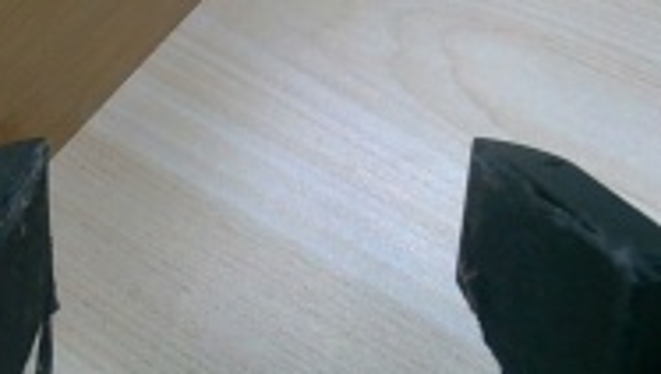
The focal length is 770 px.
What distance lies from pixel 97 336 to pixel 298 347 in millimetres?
41

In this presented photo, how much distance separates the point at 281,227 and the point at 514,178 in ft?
0.27

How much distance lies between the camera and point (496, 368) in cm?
15.6

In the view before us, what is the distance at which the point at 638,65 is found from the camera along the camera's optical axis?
195 millimetres

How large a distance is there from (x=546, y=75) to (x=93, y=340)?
0.12 m

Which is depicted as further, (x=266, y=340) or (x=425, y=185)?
(x=425, y=185)

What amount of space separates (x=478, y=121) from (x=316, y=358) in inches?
2.68

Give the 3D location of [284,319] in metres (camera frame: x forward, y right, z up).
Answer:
(0.158, -0.010, -0.027)

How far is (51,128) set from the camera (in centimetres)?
16.7

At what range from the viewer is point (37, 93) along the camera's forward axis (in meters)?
0.16

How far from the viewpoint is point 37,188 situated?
85mm

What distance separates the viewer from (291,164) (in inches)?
6.96

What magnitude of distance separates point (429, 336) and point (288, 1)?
94 millimetres

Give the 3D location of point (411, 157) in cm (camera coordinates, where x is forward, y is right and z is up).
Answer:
(17.9, 1.7, 0.7)

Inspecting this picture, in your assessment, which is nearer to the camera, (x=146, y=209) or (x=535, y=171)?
(x=535, y=171)

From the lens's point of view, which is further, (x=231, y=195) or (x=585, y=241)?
(x=231, y=195)

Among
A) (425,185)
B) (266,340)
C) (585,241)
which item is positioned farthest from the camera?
(425,185)

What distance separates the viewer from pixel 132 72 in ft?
0.61

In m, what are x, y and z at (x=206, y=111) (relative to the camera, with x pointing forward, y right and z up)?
(0.183, -0.030, 0.018)

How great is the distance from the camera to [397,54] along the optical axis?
19.4 cm

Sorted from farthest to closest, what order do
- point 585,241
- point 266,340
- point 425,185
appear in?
point 425,185 > point 266,340 > point 585,241

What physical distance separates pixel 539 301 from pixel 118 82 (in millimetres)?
125

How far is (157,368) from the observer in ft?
0.50
